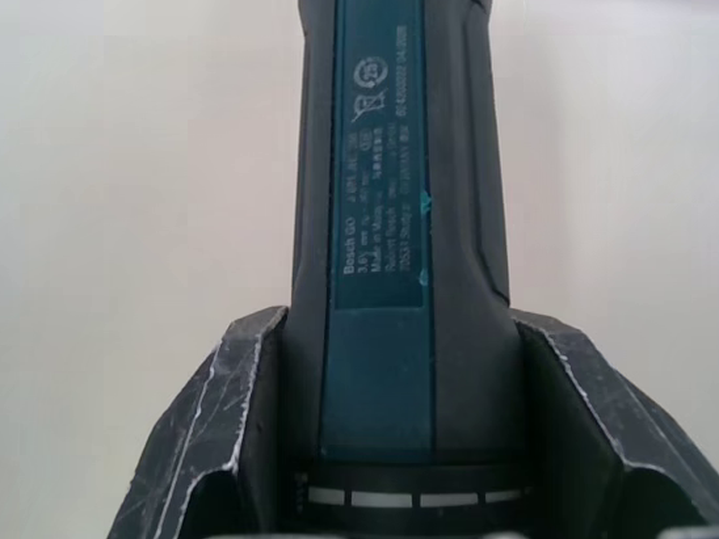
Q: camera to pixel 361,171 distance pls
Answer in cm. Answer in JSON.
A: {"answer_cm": 7.7}
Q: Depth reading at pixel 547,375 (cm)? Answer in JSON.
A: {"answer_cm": 7.2}
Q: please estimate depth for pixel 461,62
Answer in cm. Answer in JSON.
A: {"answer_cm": 8.3}
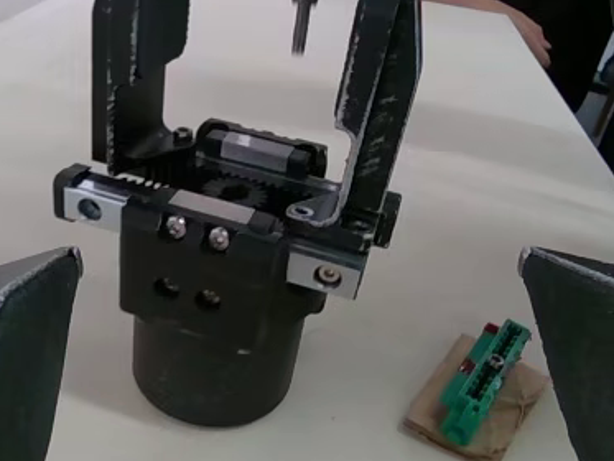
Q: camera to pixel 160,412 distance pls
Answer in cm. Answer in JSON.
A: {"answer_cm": 17.4}
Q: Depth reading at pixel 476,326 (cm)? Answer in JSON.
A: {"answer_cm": 23.4}
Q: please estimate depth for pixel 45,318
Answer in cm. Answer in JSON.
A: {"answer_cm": 8.3}
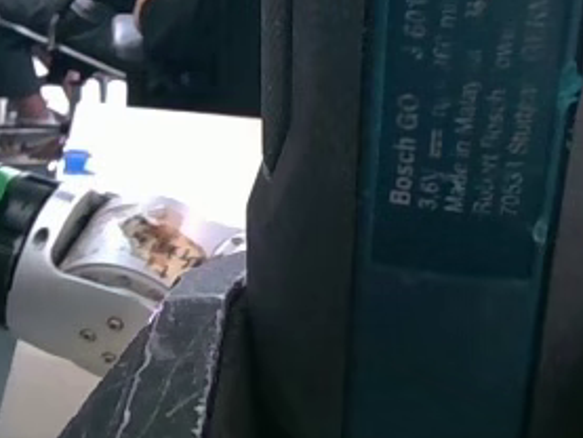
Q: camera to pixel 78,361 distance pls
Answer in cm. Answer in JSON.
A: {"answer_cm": 29.9}
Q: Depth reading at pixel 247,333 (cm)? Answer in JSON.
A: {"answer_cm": 7.9}
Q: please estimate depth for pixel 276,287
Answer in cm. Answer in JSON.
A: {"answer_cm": 7.2}
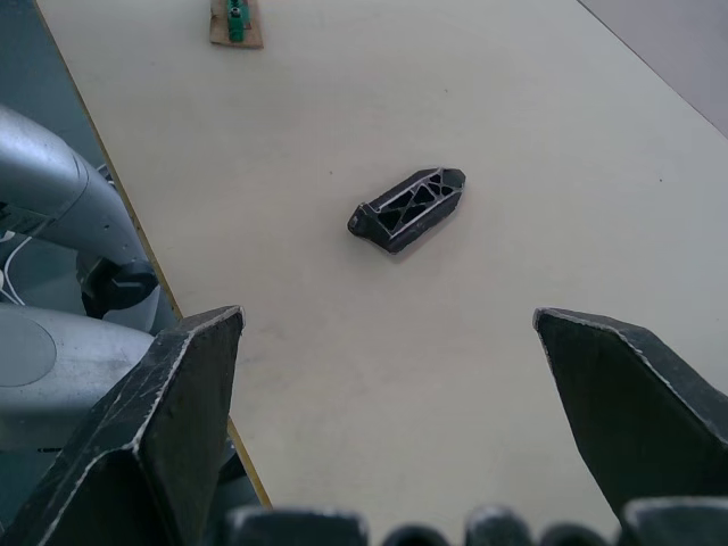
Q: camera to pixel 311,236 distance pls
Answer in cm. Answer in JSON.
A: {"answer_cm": 21.6}
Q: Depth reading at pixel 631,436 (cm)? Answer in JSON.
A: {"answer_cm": 7.2}
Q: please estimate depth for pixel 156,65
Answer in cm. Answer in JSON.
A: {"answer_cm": 24.6}
